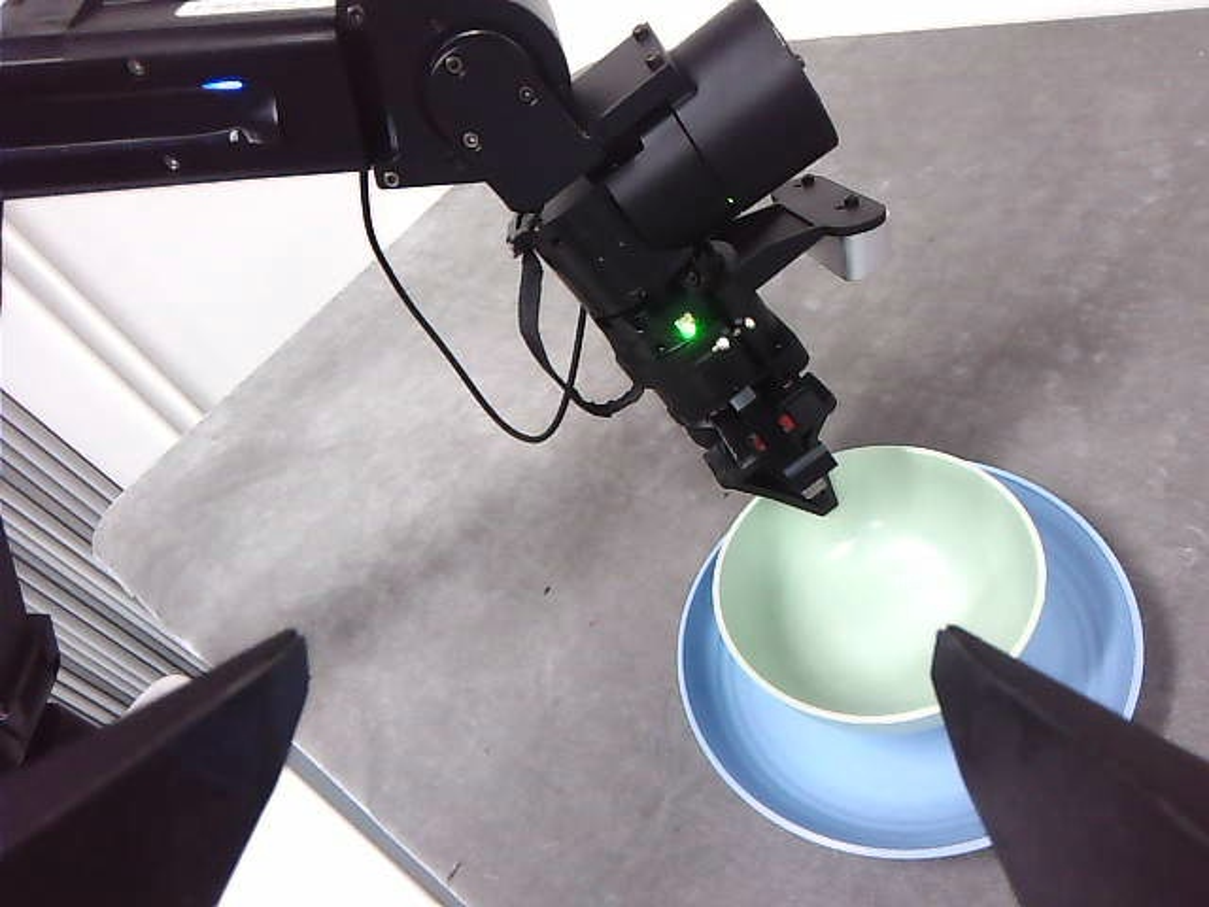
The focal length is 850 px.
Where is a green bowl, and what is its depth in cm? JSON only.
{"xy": [834, 603], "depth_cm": 41.9}
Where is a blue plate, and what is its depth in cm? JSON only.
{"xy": [851, 788], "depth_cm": 36.5}
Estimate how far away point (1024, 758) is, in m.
0.098
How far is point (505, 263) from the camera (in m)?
0.791
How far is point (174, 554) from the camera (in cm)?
68.7
